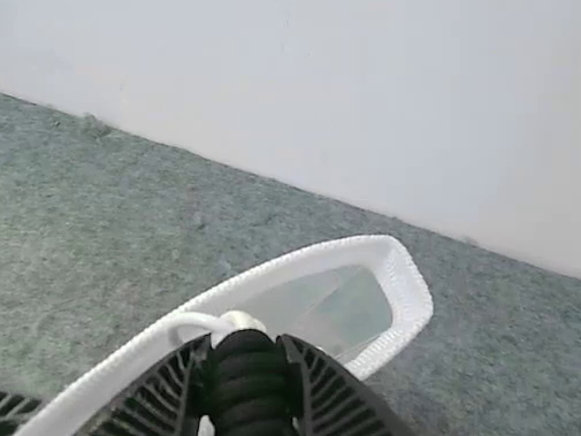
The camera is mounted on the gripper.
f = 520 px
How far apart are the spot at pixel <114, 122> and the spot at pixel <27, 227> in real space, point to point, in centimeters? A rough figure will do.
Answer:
about 17 centimeters
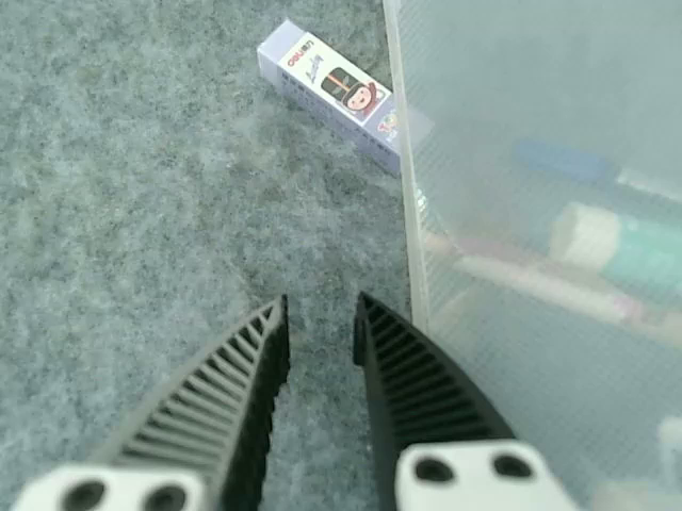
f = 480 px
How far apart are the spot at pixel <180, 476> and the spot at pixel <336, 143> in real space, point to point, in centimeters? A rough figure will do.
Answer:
about 11 centimeters
